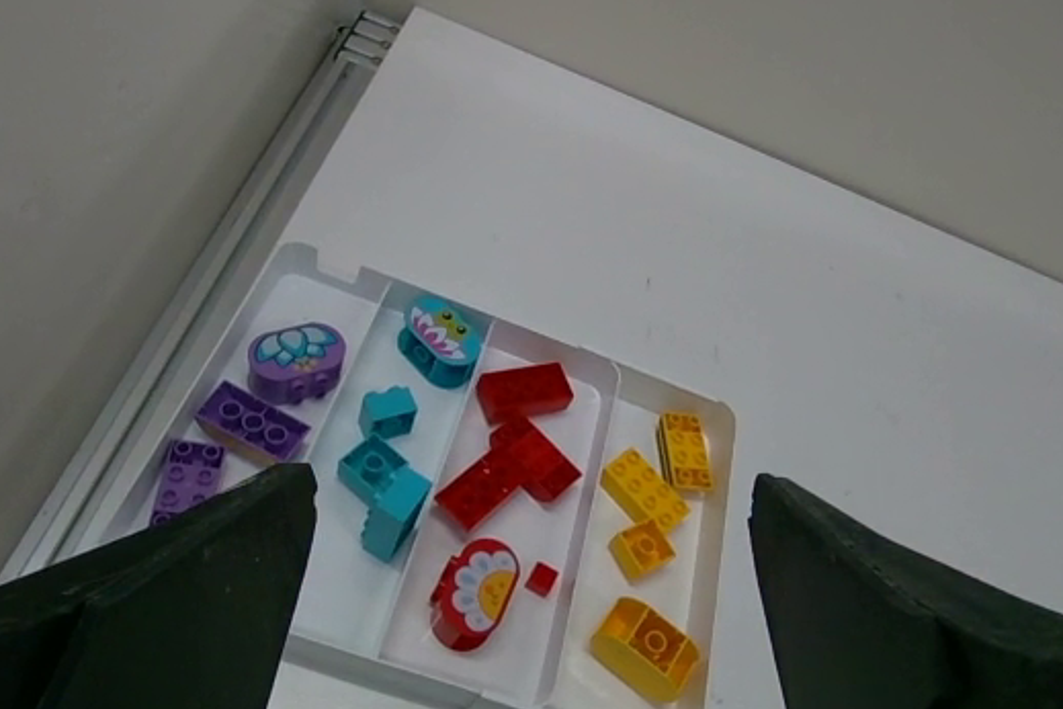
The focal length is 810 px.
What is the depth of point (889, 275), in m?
0.85
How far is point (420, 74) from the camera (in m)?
0.77
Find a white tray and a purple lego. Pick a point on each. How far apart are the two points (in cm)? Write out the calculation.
White tray: at (535, 685), depth: about 49.0 cm
Purple lego: at (259, 431), depth: about 49.5 cm
Gap in the image plane: about 23.0 cm
Depth gap = 49.5 - 49.0 = 0.5 cm
Straight-line distance = sqrt(gap in the image plane^2 + depth gap^2) = sqrt(23.0^2 + 0.5^2) = 23.0 cm
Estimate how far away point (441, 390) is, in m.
0.58
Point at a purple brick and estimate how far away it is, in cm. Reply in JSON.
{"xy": [195, 466], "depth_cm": 47.5}
